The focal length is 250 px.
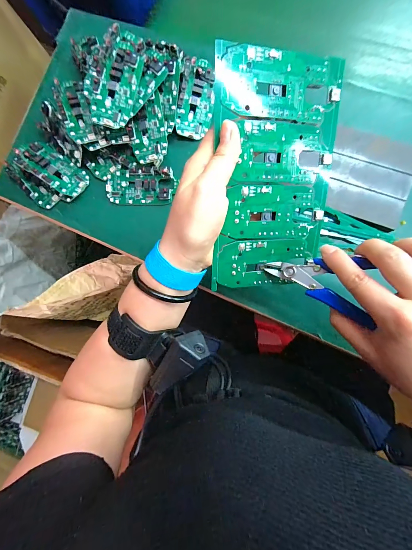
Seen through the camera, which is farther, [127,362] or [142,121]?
[142,121]

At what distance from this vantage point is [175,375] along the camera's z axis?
0.239 metres

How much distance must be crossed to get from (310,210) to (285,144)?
0.206 ft

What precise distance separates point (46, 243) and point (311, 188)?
0.664 m

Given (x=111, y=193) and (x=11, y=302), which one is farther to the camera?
(x=11, y=302)

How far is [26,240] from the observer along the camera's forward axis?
597 millimetres

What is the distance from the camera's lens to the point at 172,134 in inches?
12.61

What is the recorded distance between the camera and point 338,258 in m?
0.207

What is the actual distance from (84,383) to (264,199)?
0.804ft

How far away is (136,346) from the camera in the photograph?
229mm

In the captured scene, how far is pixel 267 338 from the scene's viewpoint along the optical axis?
54.1 cm

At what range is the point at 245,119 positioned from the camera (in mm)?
198

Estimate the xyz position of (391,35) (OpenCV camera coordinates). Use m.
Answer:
(0.233, -0.301, 0.314)

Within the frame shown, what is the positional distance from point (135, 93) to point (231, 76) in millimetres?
158

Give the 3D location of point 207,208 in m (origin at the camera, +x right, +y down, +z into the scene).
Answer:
(0.001, -0.050, 0.186)

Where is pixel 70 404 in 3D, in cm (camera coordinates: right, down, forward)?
(-13.0, 12.4, 24.0)

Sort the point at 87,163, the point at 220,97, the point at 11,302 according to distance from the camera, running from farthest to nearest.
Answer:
the point at 11,302, the point at 87,163, the point at 220,97

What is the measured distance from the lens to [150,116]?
0.309 m

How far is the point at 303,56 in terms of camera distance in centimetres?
19.5

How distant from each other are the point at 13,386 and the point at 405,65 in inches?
39.46

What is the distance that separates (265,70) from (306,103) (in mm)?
43

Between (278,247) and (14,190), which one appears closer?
(278,247)

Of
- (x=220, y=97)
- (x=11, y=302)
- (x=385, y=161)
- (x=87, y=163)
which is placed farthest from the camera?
(x=11, y=302)
